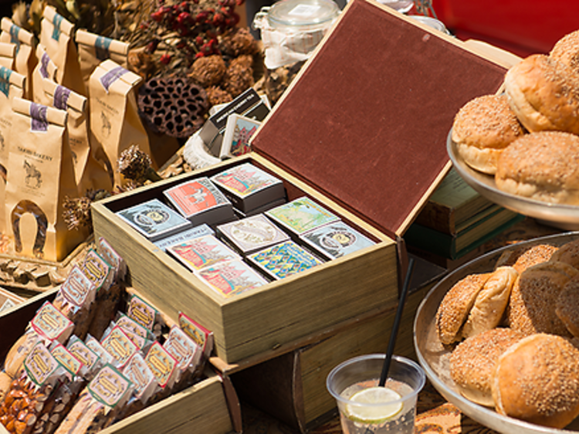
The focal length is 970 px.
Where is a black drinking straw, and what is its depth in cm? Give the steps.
Pixel: (395, 324)
Opposite edges: (381, 386), (412, 258)
Size in the image = sqrt((412 - 381)**2 + (386 - 258)**2) = 132 px
Real size ~ 12.2 cm
Distance = focal length * real size / size in the image = 970 * 12.2 / 132 = 89.7 cm
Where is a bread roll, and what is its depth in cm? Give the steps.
Pixel: (485, 131)
Opposite edges: (472, 167), (498, 95)
Size in the image = sqrt((498 - 472)**2 + (167 - 95)**2) = 77 px
Real size ~ 6.8 cm
Distance = focal length * real size / size in the image = 970 * 6.8 / 77 = 85.7 cm
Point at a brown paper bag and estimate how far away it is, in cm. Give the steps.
Pixel: (40, 183)
Opposite edges: (34, 103), (45, 259)
Size in the image = sqrt((45 - 34)**2 + (259 - 103)**2) = 156 px
Real size ~ 21.2 cm
Distance = focal length * real size / size in the image = 970 * 21.2 / 156 = 131.8 cm
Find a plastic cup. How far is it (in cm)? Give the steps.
Pixel: (370, 378)
Opposite edges: (328, 390), (417, 397)
Size in the image = sqrt((417 - 328)**2 + (397 - 390)**2) = 89 px
Real size ~ 8.4 cm
Distance = focal length * real size / size in the image = 970 * 8.4 / 89 = 91.6 cm
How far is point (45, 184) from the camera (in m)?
1.312
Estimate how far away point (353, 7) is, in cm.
111.8
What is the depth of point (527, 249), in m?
0.993
